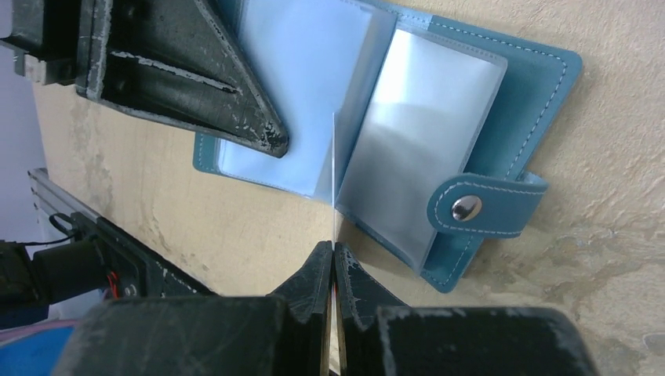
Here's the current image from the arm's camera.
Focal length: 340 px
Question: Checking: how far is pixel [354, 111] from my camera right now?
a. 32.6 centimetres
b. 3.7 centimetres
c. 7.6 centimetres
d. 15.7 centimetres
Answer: d. 15.7 centimetres

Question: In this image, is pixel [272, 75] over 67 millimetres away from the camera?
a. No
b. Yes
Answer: b. Yes

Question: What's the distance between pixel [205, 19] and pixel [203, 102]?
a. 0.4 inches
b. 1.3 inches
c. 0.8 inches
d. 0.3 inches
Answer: b. 1.3 inches

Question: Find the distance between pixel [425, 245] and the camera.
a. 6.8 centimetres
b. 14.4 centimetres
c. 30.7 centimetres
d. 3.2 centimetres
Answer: b. 14.4 centimetres

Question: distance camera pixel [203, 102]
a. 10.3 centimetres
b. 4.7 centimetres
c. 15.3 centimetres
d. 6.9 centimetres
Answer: c. 15.3 centimetres

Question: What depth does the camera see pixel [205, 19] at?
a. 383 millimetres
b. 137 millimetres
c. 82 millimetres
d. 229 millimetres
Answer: b. 137 millimetres

